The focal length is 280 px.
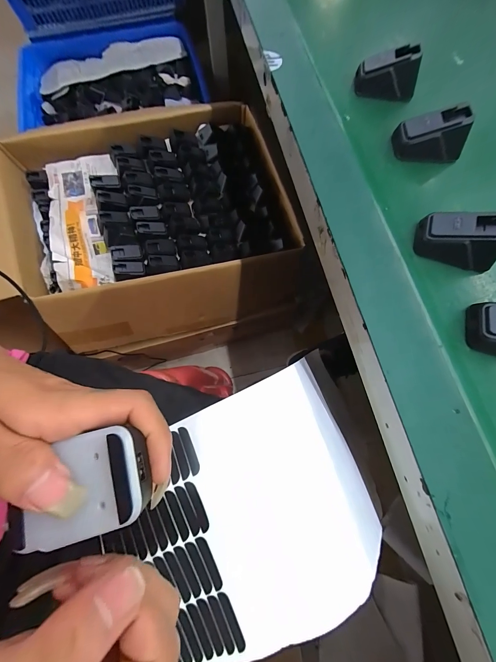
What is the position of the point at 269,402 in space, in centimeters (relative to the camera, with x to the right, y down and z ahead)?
(1.9, 5.8, 23.8)

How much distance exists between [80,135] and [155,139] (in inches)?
6.85

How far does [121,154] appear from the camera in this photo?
64.1cm

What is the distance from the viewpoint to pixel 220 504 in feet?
0.751

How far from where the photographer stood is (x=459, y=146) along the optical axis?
0.265 meters

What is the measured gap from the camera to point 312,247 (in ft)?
1.967

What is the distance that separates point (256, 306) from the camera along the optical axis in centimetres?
73.7

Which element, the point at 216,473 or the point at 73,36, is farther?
the point at 73,36

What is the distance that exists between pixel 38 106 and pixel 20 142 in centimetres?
54.8

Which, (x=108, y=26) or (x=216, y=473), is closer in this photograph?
(x=216, y=473)

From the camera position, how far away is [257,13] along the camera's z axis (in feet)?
1.688

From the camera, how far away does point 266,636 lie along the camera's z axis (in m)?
0.211

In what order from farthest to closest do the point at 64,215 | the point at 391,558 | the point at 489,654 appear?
the point at 391,558, the point at 64,215, the point at 489,654

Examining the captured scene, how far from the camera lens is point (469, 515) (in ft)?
0.640

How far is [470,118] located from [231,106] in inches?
21.91

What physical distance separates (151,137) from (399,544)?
1.249 m

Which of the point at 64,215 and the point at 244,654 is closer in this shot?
the point at 244,654

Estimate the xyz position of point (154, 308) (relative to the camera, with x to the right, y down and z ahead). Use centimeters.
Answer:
(-20.8, -5.5, 63.0)

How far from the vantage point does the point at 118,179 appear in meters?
0.628

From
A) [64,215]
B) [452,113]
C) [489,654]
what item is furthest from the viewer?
[64,215]

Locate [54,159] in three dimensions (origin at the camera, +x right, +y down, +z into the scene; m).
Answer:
(-0.475, -0.427, 0.671)

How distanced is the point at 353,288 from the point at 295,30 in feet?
1.164

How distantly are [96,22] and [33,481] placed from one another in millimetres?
1570
